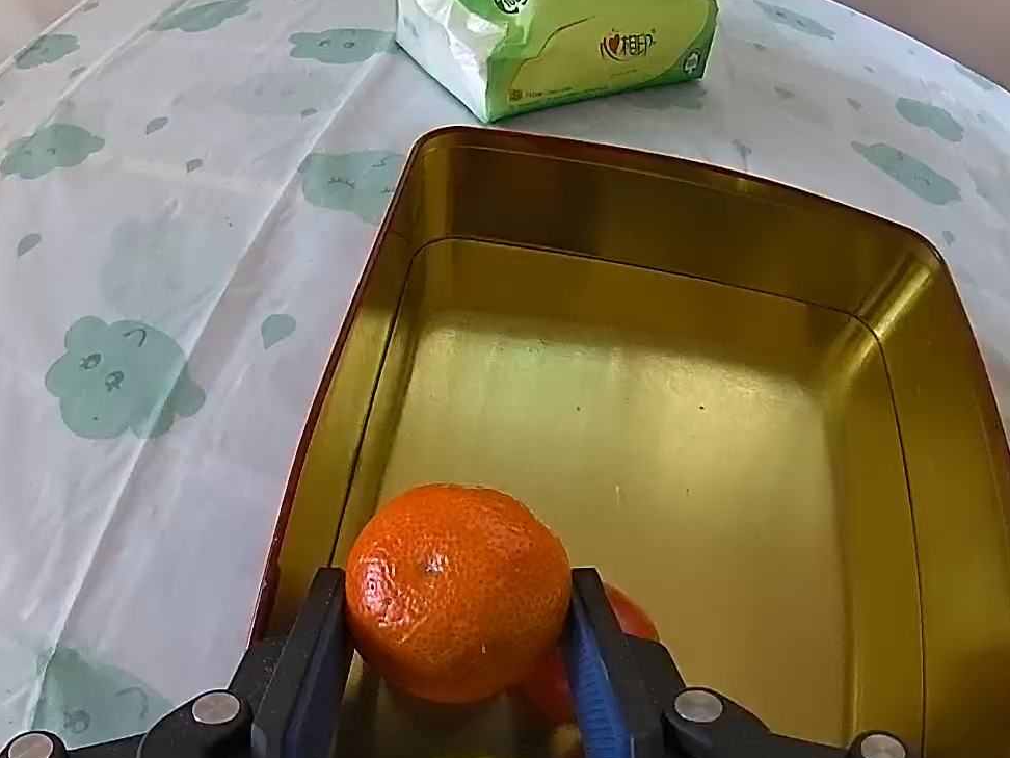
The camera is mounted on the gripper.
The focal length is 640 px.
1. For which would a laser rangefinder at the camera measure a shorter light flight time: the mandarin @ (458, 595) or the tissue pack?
the mandarin
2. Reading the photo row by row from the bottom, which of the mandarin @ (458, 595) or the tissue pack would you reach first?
the mandarin
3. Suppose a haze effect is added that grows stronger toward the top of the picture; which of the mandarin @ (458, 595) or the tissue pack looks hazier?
the tissue pack
